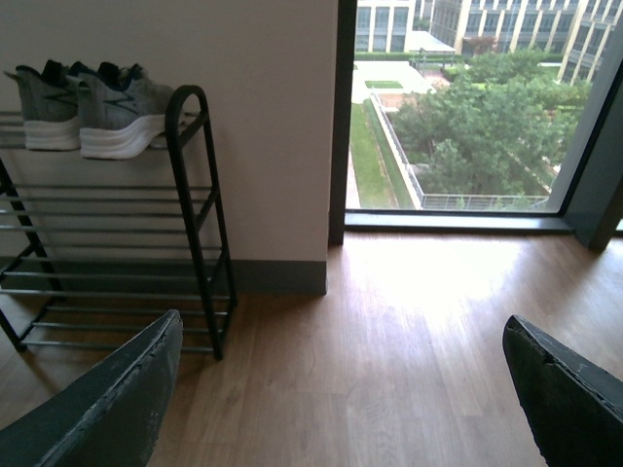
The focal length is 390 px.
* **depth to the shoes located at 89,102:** 21.9 inches
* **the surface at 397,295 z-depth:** 41.9 inches
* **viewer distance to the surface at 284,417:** 30.3 inches
